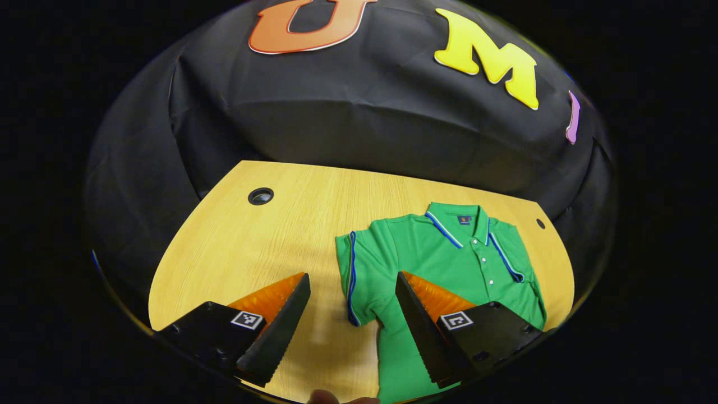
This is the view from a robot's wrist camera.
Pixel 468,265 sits 0.234 meters from the camera.
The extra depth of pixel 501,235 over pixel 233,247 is 0.074 meters.
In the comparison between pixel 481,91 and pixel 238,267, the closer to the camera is pixel 238,267.
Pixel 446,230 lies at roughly 0.288 meters from the camera.
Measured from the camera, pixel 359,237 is 0.261 meters away.
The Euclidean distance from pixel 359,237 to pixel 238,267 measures 0.184 meters.
